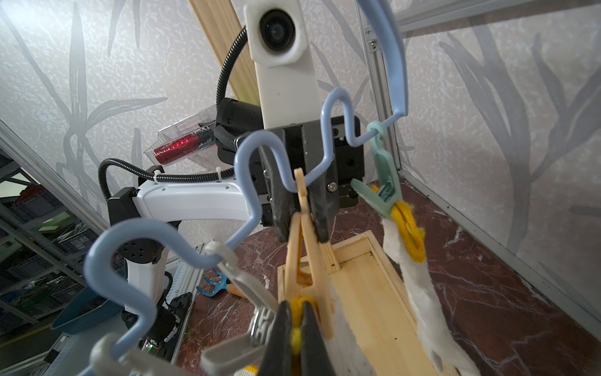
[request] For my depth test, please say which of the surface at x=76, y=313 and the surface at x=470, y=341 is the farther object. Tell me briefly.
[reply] That's the surface at x=76, y=313.
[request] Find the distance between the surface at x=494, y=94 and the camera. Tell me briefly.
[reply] The surface at x=494, y=94 sits about 319 millimetres away.
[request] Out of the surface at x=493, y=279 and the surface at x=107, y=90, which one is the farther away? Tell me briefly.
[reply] The surface at x=107, y=90 is farther.
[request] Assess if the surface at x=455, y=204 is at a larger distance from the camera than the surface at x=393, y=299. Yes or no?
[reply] yes
